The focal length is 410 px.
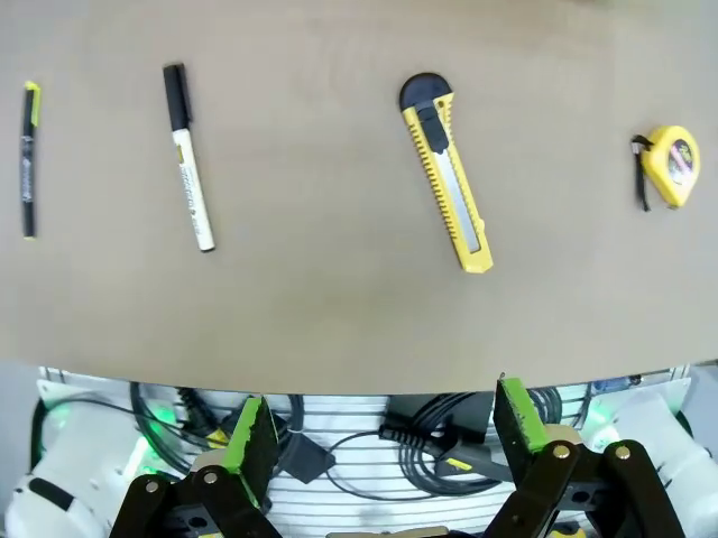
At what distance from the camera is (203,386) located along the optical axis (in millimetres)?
313

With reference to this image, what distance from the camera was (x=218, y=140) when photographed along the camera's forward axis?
260mm

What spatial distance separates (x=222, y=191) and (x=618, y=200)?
0.311m

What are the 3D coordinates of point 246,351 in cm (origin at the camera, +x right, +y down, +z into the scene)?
(-8.6, 6.2, 30.5)

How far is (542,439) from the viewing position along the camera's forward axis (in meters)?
0.094

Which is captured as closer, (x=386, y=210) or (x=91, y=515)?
(x=386, y=210)

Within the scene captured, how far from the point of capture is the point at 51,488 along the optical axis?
308 mm

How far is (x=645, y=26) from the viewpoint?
24.1 cm

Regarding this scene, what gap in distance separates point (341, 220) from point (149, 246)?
14.6 cm

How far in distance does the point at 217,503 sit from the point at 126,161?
0.858 ft

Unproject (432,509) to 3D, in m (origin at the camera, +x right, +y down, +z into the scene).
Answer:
(0.119, 0.375, 0.559)

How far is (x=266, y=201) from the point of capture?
10.78 inches

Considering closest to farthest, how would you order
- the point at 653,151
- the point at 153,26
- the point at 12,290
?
the point at 153,26
the point at 653,151
the point at 12,290

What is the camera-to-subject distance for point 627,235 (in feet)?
0.963

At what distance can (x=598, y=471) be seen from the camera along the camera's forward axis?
3.21 inches

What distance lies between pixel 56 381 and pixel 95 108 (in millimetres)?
430

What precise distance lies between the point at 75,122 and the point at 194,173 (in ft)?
0.383

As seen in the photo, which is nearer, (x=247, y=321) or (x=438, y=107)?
(x=438, y=107)

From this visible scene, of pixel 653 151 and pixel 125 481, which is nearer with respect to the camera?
pixel 653 151

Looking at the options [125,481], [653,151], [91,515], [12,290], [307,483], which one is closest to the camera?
[653,151]

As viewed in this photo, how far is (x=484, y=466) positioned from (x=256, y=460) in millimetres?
455

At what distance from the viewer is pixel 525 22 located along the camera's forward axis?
0.244 m

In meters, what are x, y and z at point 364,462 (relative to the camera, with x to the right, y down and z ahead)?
(0.010, 0.262, 0.518)
